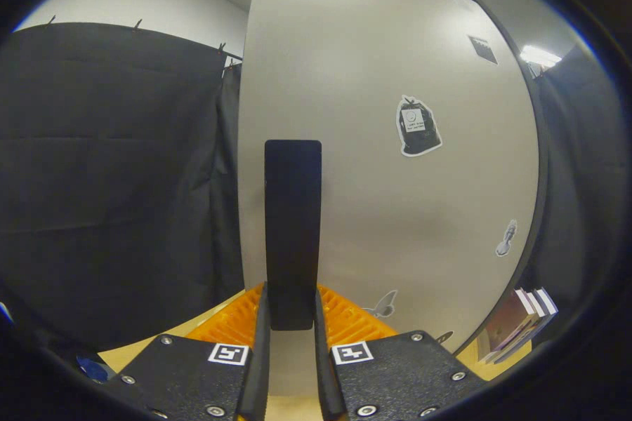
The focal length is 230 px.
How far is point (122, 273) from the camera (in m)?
0.566
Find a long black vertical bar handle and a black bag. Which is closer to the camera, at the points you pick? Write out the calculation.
Long black vertical bar handle: pixel (291, 155), depth ≈ 11.4 cm
Black bag: pixel (418, 132), depth ≈ 14.7 cm
Depths: 11.4 < 14.7
Closer: long black vertical bar handle
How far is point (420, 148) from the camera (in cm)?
14.8
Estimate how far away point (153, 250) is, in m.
0.678
